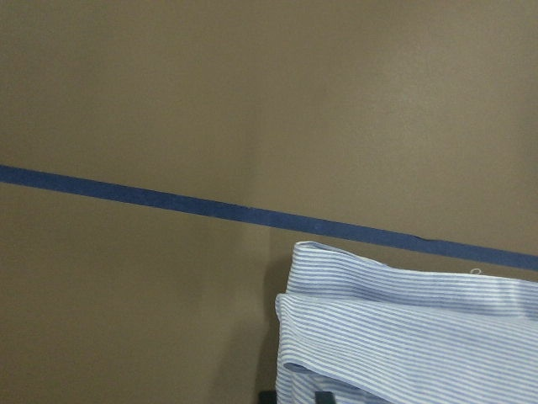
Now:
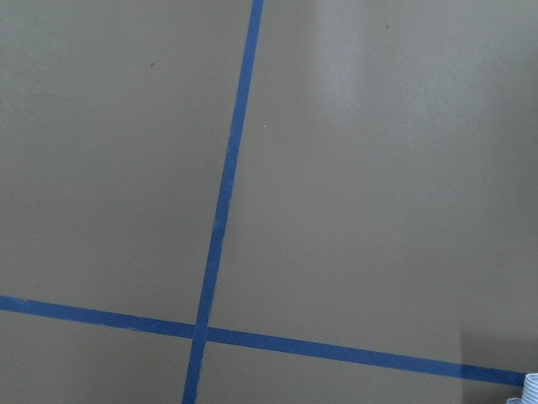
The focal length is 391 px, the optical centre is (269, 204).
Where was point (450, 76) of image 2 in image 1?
out of view
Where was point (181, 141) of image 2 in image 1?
out of view
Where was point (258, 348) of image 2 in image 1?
[3, 181]
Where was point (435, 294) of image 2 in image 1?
[237, 129]
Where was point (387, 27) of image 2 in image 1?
out of view
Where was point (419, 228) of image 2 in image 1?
[225, 53]
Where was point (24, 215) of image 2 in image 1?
out of view
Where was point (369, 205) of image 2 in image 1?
[166, 24]
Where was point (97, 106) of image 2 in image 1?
out of view
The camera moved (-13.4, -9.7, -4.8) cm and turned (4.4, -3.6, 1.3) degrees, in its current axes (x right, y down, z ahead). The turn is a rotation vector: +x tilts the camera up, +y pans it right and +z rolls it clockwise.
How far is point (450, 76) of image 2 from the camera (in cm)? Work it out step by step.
In image 1: out of view, so can't triangulate
Estimated depth ~ 34.6 cm
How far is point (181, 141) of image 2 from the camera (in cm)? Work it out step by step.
In image 1: out of view, so can't triangulate
Estimated depth ~ 32.2 cm
